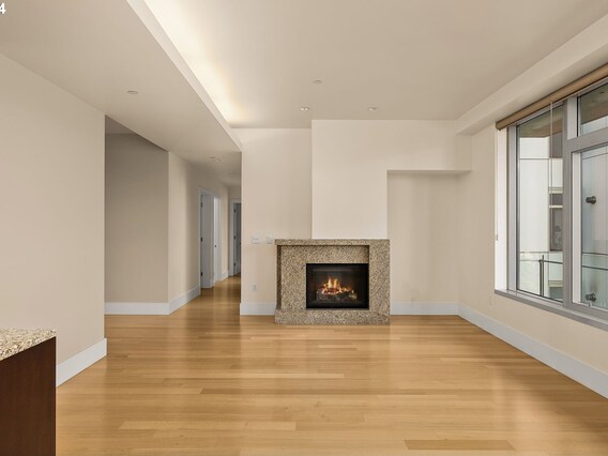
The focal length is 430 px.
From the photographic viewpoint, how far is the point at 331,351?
436cm

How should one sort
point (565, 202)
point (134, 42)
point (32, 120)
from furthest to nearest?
point (565, 202), point (32, 120), point (134, 42)

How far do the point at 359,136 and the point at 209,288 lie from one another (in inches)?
191

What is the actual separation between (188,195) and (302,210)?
2349 millimetres

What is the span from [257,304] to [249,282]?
349mm

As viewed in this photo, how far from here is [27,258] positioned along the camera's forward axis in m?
3.05

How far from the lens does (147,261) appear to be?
20.6 feet

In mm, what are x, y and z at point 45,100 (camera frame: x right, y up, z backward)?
(-1973, 976, -3232)

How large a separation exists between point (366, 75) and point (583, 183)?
2167 mm

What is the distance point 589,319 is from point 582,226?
0.84m

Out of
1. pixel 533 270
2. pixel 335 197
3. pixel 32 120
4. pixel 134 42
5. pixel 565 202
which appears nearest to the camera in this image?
pixel 134 42

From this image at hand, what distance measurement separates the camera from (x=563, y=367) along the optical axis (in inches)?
146

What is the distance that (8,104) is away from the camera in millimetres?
2831

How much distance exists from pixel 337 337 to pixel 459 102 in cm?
311

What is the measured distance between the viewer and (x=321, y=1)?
277 centimetres

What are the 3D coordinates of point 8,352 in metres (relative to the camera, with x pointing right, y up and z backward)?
(-0.93, -0.39, -1.32)

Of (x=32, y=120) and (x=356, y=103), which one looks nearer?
(x=32, y=120)

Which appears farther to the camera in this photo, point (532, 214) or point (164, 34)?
point (532, 214)

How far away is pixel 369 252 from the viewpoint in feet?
19.0

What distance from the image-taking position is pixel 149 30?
8.15 ft

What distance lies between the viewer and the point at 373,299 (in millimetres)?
5752

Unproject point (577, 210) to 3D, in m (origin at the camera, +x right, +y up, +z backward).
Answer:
(2.42, 0.16, -3.79)

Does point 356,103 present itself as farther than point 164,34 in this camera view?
Yes
